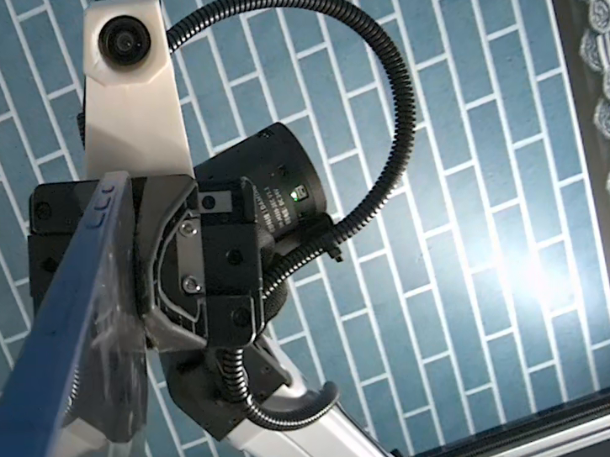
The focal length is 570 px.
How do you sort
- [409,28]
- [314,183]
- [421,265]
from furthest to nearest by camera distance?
[421,265]
[409,28]
[314,183]

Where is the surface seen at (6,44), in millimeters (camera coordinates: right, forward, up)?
(-329, 566, 195)

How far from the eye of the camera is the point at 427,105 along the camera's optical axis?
756mm

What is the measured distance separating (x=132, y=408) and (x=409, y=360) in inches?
29.06

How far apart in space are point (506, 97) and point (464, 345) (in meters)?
0.293

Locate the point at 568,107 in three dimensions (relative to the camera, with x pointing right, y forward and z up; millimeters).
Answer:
(281, 814, 138)

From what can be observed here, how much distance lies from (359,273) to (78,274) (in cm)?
69.9

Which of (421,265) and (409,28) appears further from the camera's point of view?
(421,265)

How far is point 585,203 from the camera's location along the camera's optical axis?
2.808 ft

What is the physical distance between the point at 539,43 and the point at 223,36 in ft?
1.185

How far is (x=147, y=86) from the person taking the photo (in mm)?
204

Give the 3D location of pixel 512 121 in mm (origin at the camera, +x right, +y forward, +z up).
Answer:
(222, 796, 122)

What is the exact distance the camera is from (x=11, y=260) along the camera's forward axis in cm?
63.0

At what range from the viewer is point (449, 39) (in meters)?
0.745

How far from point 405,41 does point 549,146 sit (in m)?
0.212

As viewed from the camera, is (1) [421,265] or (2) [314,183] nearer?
(2) [314,183]

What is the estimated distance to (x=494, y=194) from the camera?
2.671 ft

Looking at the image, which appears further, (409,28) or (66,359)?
(409,28)

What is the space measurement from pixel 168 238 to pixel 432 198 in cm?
62.1

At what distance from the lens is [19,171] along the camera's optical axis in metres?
0.606

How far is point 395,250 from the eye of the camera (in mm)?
793

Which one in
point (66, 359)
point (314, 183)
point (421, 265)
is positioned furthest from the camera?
point (421, 265)

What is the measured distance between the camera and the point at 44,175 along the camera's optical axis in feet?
2.024
